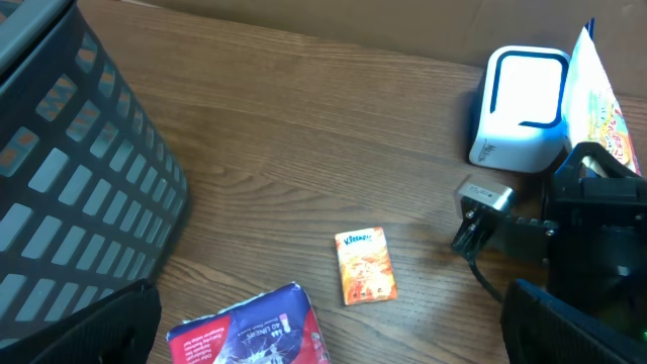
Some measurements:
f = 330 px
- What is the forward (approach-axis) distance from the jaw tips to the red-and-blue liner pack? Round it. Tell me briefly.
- 0.13 m from the fingertips.
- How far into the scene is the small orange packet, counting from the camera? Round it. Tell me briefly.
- 0.34 m or so.
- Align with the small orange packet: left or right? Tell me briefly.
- It's right for the small orange packet.
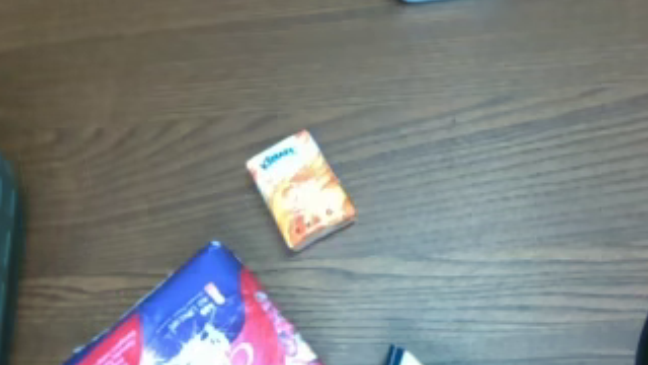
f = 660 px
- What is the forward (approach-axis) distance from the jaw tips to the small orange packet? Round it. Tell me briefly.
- 0.33 m from the fingertips.
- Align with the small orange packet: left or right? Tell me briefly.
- It's right for the small orange packet.
